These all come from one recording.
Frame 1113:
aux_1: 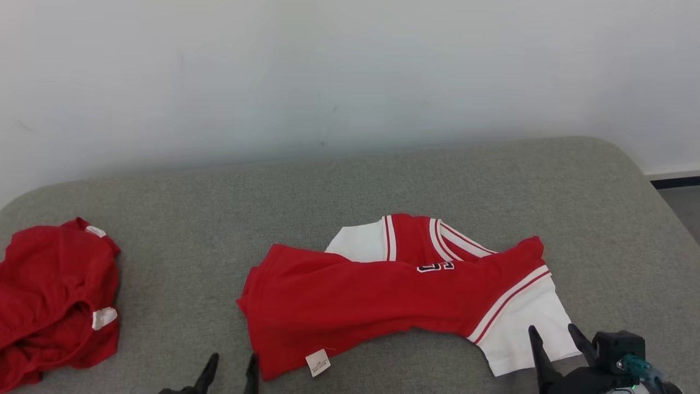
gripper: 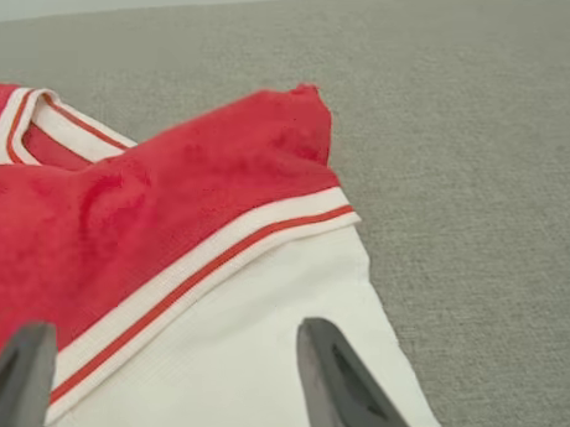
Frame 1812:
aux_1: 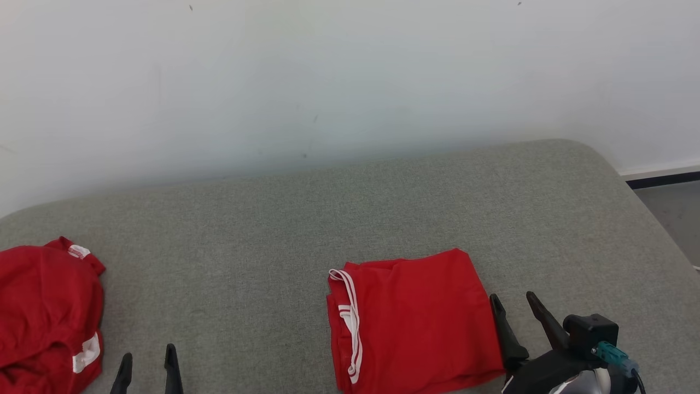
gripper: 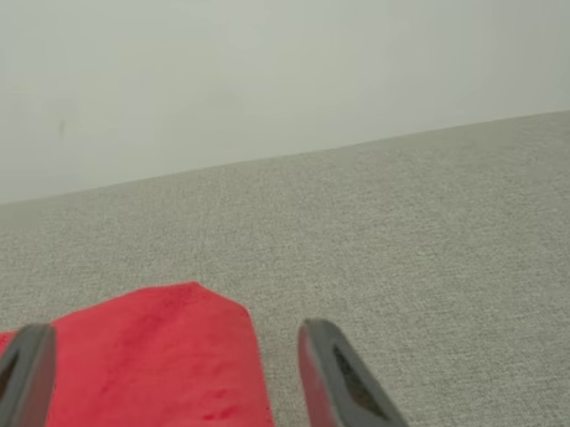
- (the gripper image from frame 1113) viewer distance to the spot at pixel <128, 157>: 22.3 cm
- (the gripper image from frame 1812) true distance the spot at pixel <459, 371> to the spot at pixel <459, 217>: 12.7 cm
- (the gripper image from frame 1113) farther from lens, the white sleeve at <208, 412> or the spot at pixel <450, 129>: the spot at pixel <450, 129>
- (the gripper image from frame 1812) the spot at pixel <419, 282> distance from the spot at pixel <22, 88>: 47.6 cm
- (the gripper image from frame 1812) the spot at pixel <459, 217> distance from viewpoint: 35.6 cm
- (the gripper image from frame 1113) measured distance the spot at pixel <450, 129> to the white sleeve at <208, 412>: 19.8 cm
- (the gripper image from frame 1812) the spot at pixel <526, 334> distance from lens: 26.4 cm
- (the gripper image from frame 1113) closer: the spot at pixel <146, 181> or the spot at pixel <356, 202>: the spot at pixel <146, 181>
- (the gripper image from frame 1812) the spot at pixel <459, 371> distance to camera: 24.7 cm
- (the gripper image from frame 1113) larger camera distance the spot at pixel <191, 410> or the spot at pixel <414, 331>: the spot at pixel <414, 331>
